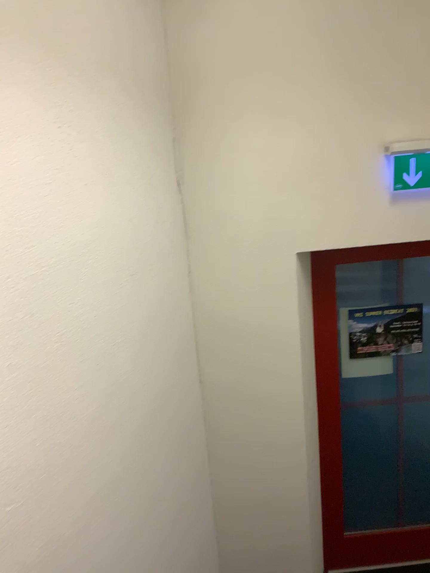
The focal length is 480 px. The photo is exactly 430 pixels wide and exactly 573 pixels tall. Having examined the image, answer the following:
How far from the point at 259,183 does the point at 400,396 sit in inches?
62.3

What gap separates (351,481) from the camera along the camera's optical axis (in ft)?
10.0

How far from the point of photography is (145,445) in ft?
6.16

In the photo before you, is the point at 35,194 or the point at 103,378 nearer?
the point at 35,194

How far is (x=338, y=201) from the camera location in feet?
7.21

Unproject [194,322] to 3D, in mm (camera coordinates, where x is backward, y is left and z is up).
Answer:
(-2293, 92, -203)

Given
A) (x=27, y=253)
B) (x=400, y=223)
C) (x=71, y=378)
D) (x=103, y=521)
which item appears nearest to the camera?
(x=27, y=253)

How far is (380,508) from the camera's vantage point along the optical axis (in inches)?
120

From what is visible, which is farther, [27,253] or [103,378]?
[103,378]

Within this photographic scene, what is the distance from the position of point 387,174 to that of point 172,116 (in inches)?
39.3

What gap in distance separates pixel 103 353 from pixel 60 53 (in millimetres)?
942

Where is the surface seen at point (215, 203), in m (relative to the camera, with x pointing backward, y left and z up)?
(-2.18, 0.00, 0.35)

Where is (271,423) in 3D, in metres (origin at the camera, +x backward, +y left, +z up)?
(-2.40, -0.29, -0.72)

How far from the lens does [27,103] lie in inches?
49.8

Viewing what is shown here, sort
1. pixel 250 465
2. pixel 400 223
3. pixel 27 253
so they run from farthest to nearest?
pixel 250 465 → pixel 400 223 → pixel 27 253

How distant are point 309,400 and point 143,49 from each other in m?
1.98

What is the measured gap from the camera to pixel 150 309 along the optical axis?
6.37 ft

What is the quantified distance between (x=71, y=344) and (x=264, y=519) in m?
1.67

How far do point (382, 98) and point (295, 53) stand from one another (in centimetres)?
44

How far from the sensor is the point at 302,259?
2459mm

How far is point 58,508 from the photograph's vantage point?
1.38 metres

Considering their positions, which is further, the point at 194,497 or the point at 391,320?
the point at 391,320

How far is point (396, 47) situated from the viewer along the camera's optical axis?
2066mm
